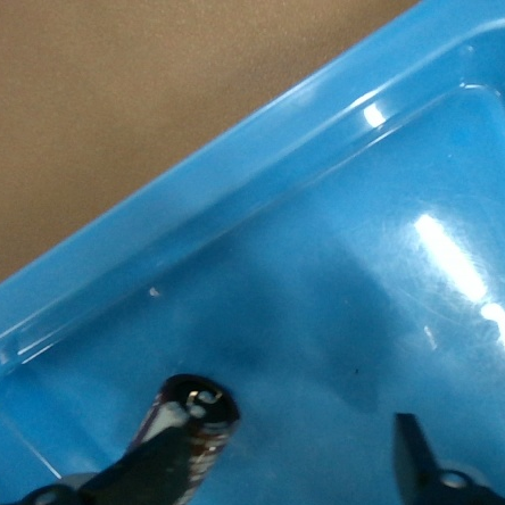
Does the electrolytic capacitor at (196, 439) lie closer than 2 cm to the tips of the claw?
no
